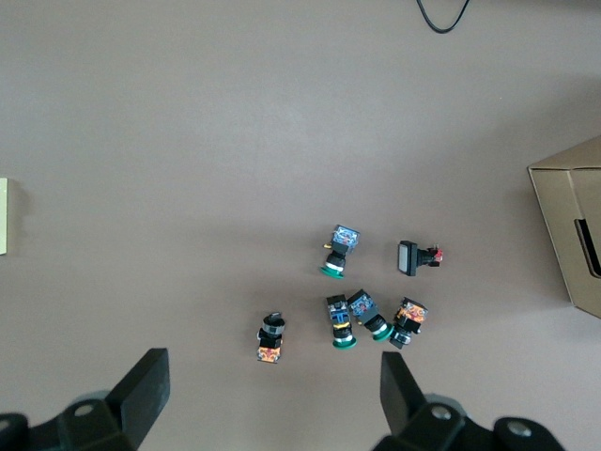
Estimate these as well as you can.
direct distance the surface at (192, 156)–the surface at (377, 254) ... 12.8 in
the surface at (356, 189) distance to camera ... 22.3 in
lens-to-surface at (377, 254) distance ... 22.9 in
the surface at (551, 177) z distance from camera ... 20.4 in
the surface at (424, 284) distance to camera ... 23.2 in
